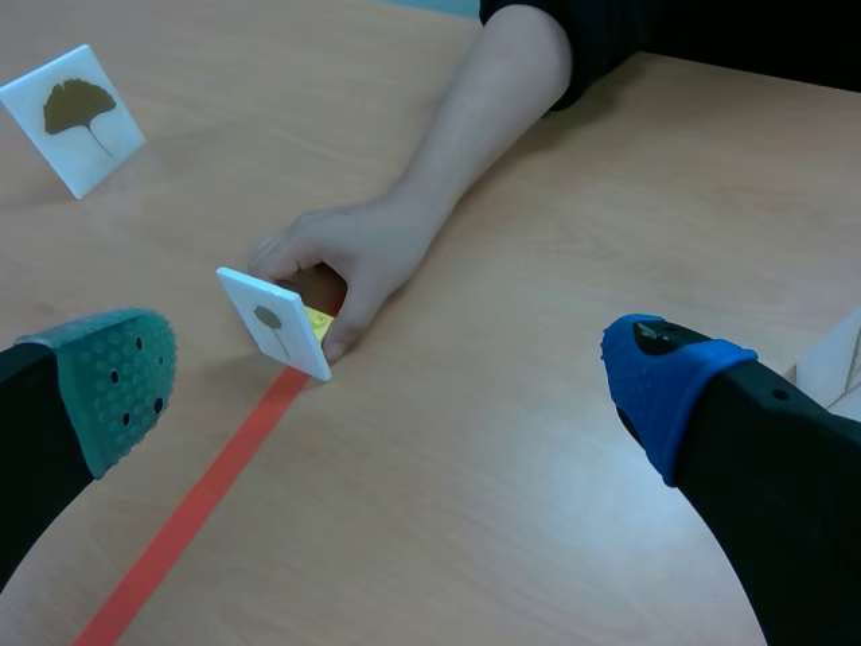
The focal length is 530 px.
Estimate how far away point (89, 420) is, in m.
0.087
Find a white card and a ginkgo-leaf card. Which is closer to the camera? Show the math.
White card: at (273, 315), depth ≈ 31.8 cm
Ginkgo-leaf card: at (67, 106), depth ≈ 44.1 cm
Comparison: 31.8 < 44.1
Answer: white card
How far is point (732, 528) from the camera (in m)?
0.080
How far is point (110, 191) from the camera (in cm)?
48.3
